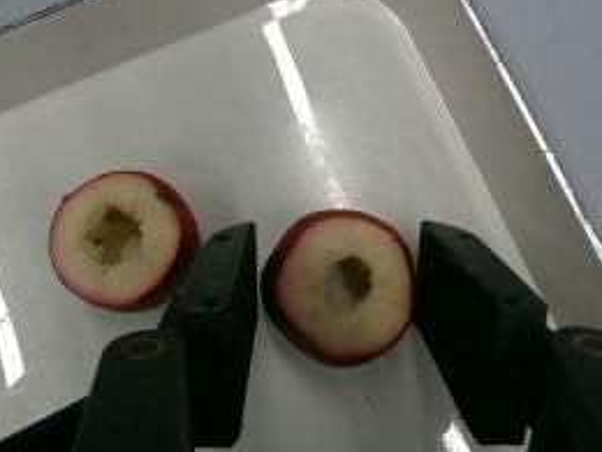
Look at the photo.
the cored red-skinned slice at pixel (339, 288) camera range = 9.8cm
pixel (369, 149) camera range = 12.1cm
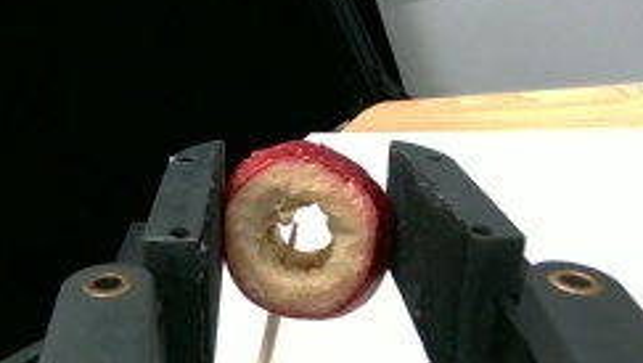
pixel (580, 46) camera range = 150.0cm
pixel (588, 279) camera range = 7.3cm
